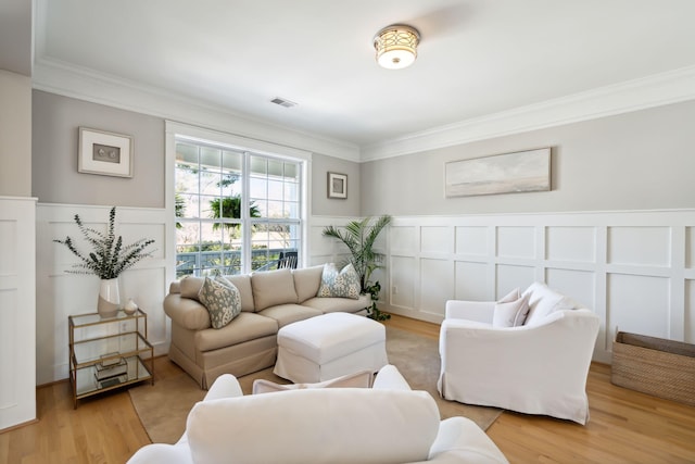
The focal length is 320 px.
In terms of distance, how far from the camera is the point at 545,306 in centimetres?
229

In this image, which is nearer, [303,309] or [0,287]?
[0,287]

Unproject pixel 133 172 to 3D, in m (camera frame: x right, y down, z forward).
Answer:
(-1.99, -0.55, 2.98)

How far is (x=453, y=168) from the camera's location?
4.09 metres

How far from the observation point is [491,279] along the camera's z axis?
3771 mm

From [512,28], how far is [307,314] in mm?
2839

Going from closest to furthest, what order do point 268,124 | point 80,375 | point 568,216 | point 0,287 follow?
point 0,287
point 80,375
point 568,216
point 268,124

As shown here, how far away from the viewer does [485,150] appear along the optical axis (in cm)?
384

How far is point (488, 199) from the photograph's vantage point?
384cm

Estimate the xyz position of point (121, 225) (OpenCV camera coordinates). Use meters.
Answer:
(-2.06, -0.06, 2.92)

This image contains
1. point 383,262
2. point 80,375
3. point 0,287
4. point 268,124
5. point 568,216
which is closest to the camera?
point 0,287

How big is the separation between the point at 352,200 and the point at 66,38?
3617mm

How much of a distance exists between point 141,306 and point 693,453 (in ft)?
13.6

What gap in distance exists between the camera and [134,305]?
8.68 ft

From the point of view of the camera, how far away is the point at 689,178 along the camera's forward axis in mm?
2707

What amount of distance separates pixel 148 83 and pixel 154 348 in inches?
98.3

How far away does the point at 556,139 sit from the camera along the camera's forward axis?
3.35 meters

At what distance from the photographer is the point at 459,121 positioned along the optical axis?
3906 millimetres

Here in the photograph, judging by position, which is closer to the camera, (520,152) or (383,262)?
(520,152)

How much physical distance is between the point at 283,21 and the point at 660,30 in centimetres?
247

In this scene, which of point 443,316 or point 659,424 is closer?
point 659,424

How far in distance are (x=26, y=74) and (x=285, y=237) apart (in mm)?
2810

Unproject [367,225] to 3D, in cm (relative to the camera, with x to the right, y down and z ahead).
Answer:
(32, -10, 506)
